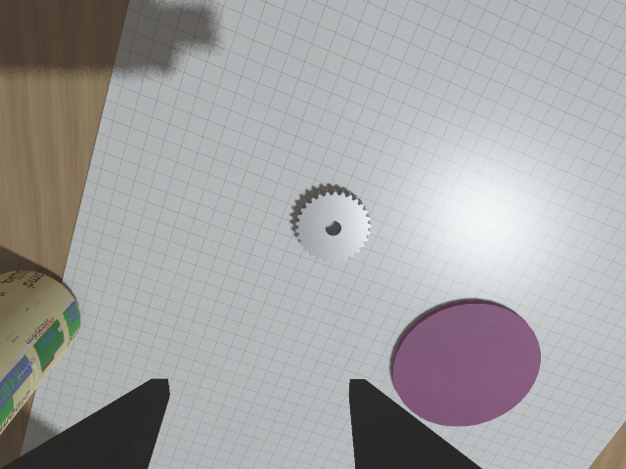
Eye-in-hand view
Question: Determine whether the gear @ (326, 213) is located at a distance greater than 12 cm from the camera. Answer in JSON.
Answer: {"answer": true}

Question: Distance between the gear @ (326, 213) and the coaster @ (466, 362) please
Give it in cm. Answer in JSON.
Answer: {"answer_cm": 12.5}

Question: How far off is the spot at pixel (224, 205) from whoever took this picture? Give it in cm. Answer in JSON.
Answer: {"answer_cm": 25.1}

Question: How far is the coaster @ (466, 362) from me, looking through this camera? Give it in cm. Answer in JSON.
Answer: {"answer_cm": 28.4}

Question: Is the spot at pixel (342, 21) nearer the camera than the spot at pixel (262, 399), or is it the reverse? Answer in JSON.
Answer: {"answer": "spot at pixel (342, 21)"}

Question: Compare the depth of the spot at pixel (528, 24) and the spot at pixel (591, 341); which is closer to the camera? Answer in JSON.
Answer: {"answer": "spot at pixel (528, 24)"}

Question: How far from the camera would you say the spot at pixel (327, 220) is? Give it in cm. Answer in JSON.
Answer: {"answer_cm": 24.7}

